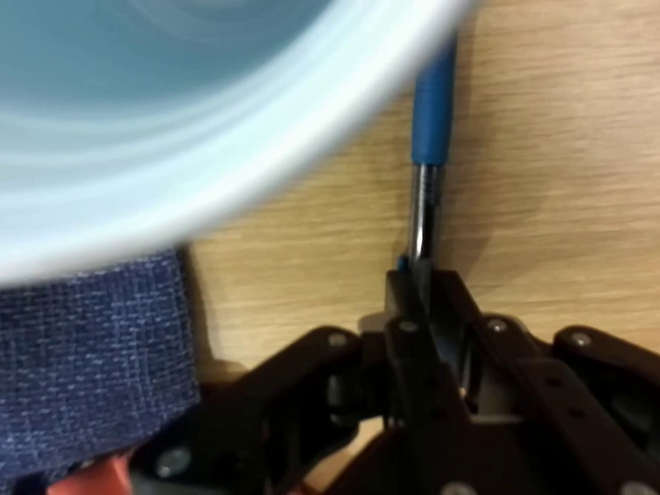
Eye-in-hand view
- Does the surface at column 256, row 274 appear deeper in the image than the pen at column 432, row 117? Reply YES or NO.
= YES
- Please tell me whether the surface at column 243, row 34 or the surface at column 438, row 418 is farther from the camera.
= surface at column 243, row 34
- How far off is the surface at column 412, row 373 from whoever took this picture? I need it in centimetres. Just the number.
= 10.0
